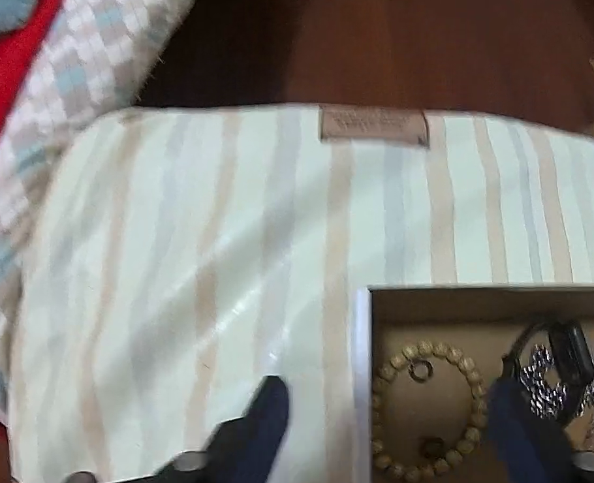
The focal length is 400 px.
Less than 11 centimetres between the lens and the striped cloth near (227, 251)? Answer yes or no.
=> no
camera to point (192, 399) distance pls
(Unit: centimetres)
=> 21.6
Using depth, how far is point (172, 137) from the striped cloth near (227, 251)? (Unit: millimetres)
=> 110
